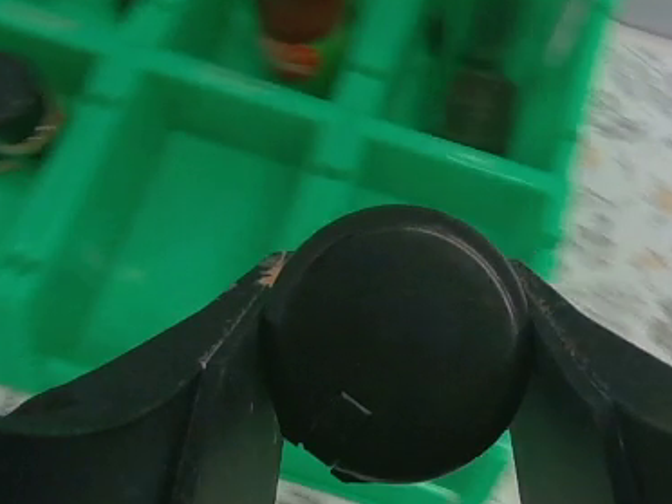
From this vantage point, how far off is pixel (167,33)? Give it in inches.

About 15.2 inches.

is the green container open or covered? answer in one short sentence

the green container is open at the top.

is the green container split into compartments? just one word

yes

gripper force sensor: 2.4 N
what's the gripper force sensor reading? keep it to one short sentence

the gripper force sensor reads 2.4 N.

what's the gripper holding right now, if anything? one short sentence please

it's holding something with a round, dark top between its fingers.

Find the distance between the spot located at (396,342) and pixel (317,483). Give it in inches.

About 10.5 inches.

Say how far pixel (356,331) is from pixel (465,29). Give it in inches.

About 14.0 inches.

